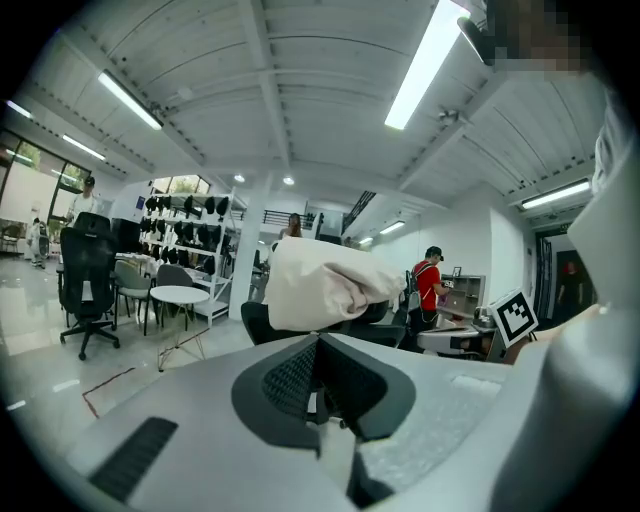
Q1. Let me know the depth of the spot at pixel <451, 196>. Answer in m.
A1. about 2.32 meters

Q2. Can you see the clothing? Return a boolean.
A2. true

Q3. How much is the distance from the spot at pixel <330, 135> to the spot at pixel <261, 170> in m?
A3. about 1.35 meters

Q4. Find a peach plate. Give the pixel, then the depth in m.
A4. not in the image

